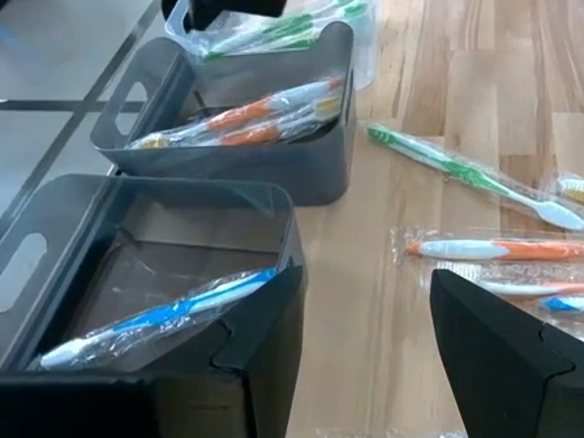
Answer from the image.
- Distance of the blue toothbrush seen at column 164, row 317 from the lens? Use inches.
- 12.4 inches.
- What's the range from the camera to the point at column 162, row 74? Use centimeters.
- 43.0 centimeters.
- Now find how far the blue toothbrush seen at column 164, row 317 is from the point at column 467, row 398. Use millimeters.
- 266 millimeters.
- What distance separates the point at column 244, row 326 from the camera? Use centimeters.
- 7.4 centimeters.
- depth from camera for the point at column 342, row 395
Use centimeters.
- 26.9 centimeters.
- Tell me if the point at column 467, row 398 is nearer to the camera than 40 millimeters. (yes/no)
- No.
